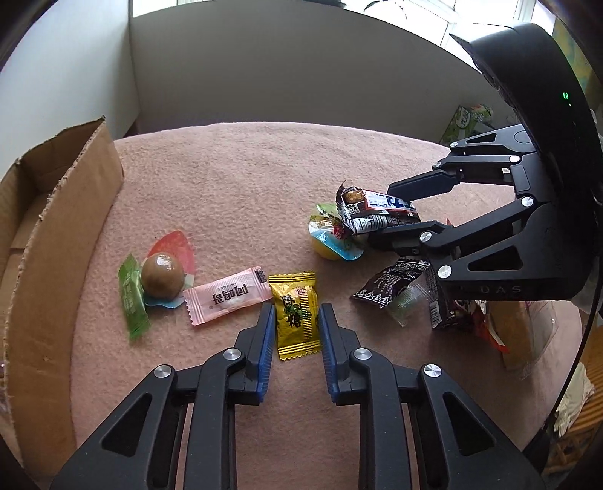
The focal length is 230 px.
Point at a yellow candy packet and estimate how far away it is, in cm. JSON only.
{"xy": [296, 313], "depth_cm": 11.9}
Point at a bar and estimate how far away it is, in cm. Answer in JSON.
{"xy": [377, 211], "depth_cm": 14.3}
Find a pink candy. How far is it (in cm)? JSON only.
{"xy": [226, 297], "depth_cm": 12.0}
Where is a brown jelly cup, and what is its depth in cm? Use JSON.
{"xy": [163, 278], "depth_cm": 11.1}
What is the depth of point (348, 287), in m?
0.14
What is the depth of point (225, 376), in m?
0.07
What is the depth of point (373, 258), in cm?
15.3
